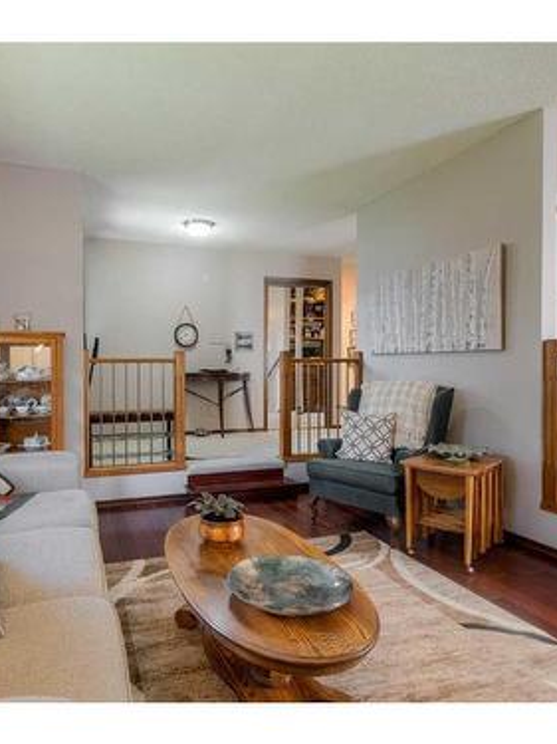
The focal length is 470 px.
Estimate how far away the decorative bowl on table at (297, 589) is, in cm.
138.4
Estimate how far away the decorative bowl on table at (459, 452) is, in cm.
277.3
